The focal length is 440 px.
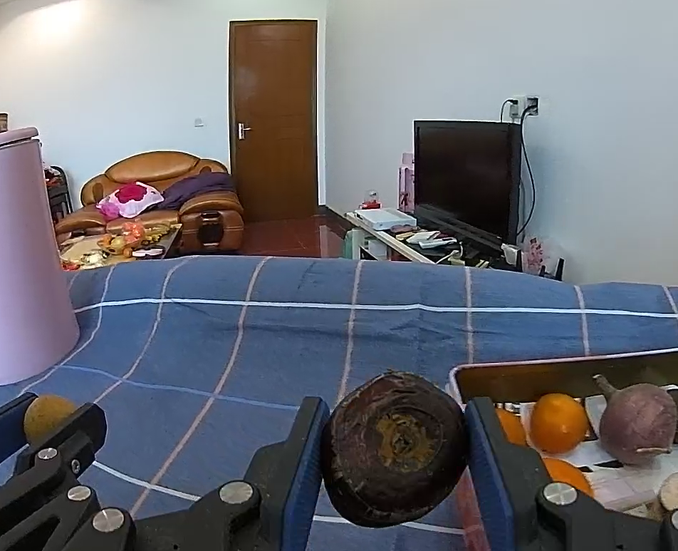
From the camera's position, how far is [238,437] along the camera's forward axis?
0.258 meters

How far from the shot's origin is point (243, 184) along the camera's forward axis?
4.226 metres

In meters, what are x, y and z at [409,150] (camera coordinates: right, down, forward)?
(0.408, -0.754, 2.530)

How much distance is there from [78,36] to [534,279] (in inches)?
185.71

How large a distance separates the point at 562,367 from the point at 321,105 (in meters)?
4.376

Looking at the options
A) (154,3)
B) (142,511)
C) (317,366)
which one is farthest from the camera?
(154,3)

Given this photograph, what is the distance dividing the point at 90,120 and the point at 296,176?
7.298 ft

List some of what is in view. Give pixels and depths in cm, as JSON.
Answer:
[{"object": "blue checked cloth", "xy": [317, 317], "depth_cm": 33.9}, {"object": "dark wrinkled fruit", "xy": [394, 448], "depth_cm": 10.0}]

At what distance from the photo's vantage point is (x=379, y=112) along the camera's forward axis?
2887 millimetres

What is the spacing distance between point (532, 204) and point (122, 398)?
62.04 inches

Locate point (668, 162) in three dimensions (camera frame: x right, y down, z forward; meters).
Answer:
(0.902, -0.332, 0.938)

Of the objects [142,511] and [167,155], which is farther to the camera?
[167,155]

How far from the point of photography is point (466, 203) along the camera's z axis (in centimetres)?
173.6

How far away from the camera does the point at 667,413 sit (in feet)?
0.590

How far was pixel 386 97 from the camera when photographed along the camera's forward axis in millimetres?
2773

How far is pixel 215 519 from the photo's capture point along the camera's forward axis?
0.219 ft

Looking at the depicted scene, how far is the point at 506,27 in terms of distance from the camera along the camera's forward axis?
1.514m

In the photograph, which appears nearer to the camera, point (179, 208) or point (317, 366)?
point (317, 366)
